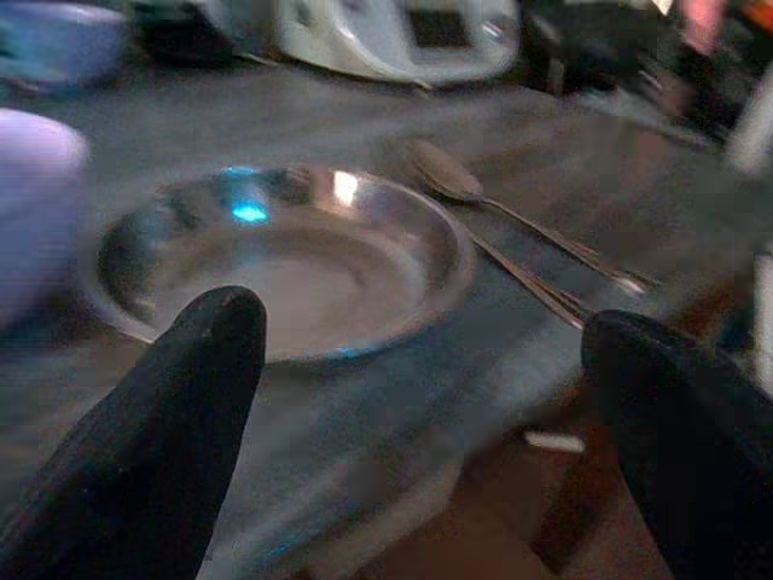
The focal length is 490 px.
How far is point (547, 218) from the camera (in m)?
0.31
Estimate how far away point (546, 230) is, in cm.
29.7
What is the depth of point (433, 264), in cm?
23.9
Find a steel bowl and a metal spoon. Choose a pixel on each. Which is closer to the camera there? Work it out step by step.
Steel bowl: pixel (355, 260), depth ≈ 24.3 cm
Metal spoon: pixel (443, 174), depth ≈ 35.0 cm
Compare the depths: 24.3 < 35.0
Closer to the camera: steel bowl
